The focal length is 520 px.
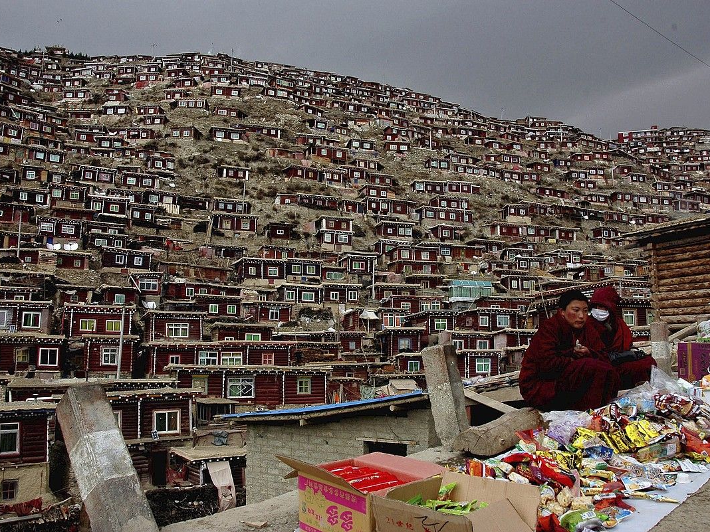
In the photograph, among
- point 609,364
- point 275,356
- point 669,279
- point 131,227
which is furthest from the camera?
point 131,227

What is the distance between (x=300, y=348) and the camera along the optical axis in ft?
120

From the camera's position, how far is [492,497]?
11.6ft

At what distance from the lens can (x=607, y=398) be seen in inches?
275

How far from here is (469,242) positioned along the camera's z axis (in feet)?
213

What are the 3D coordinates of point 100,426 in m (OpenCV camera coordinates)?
(-2.15, 1.36, 4.38)

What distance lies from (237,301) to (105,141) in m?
48.3

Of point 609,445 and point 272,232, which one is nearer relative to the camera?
point 609,445

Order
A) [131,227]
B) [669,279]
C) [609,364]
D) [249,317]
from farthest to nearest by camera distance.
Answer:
[131,227]
[249,317]
[669,279]
[609,364]

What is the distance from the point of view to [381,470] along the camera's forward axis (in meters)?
3.96

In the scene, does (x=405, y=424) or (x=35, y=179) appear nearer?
(x=405, y=424)

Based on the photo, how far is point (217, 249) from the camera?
54.6 m

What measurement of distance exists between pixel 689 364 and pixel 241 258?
4533 centimetres

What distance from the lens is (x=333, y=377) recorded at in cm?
3311

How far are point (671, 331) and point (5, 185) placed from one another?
62.6 metres

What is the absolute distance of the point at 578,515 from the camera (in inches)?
147

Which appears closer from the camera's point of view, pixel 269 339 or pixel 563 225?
pixel 269 339

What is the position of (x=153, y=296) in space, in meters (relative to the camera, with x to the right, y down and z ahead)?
(-16.91, 2.56, 43.44)

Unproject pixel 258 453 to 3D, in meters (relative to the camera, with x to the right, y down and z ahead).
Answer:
(-2.36, 4.61, 12.74)

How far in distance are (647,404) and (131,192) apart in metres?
62.3

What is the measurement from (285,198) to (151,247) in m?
20.9

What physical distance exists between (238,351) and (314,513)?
3106 centimetres

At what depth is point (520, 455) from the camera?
499cm
